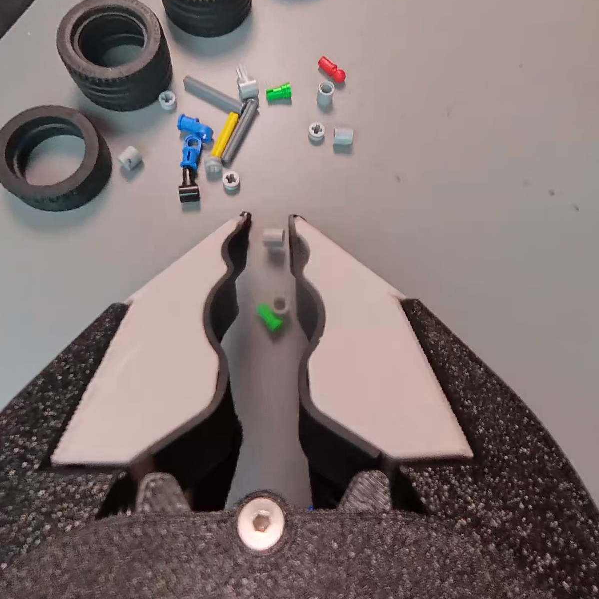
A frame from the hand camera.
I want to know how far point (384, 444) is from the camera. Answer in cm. 6.9 centimetres
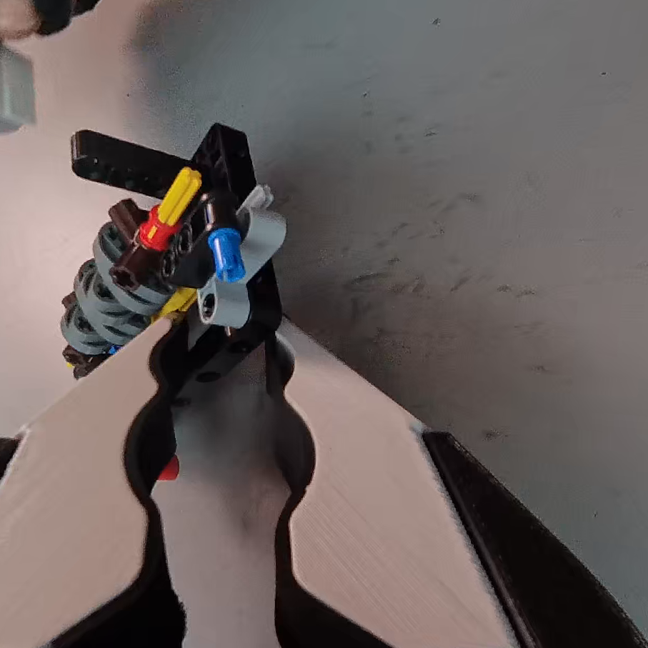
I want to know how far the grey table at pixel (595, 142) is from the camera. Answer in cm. 15.9 centimetres
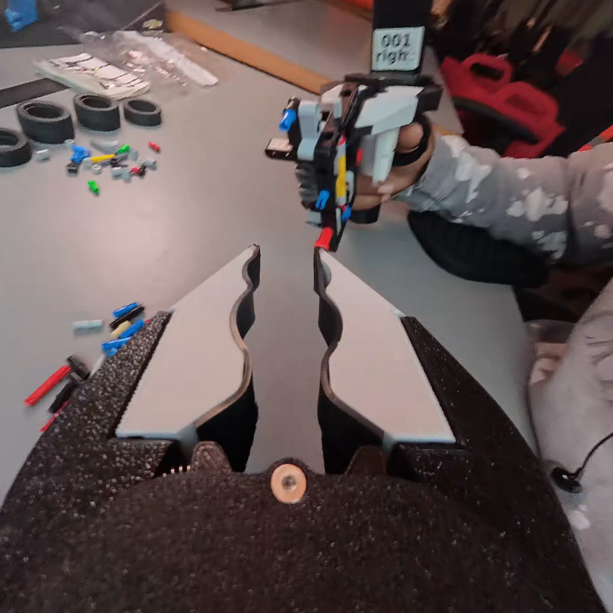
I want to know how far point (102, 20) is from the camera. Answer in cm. 42.2 centimetres
